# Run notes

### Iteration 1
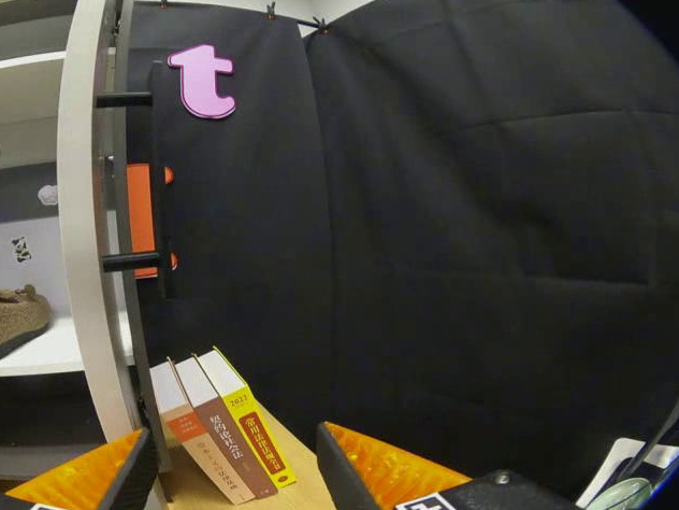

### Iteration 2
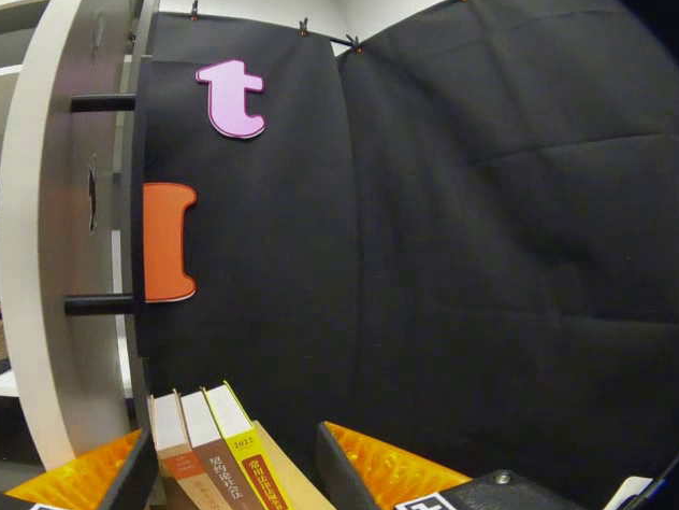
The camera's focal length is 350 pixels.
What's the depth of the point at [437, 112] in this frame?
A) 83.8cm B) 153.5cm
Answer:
A
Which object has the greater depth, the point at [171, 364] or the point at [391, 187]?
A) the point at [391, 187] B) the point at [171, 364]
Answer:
A
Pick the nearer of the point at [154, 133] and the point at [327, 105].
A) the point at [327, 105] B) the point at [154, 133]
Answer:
B
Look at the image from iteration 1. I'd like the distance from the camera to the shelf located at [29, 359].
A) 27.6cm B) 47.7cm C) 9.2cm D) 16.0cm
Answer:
A
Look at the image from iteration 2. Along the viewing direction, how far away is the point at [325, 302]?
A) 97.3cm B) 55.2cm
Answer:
A
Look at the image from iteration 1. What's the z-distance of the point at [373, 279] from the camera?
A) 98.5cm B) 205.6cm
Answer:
A
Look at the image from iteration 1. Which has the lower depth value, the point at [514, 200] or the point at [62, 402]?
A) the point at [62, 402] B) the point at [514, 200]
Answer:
A
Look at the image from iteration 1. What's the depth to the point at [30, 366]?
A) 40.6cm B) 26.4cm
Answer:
B
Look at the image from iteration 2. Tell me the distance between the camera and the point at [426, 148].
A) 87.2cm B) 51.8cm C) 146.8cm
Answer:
A
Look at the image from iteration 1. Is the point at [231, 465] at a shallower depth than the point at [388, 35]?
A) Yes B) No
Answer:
A
